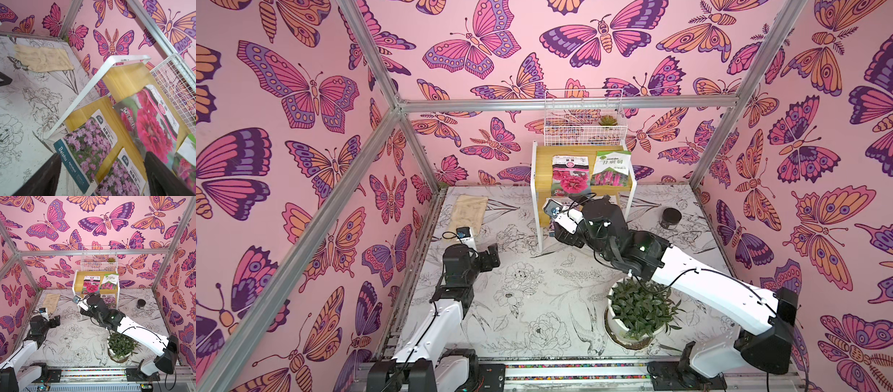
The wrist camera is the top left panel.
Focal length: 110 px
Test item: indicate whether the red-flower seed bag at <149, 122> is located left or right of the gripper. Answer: right
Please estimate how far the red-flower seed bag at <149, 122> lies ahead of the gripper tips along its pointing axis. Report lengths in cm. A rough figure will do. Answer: approximately 8 centimetres
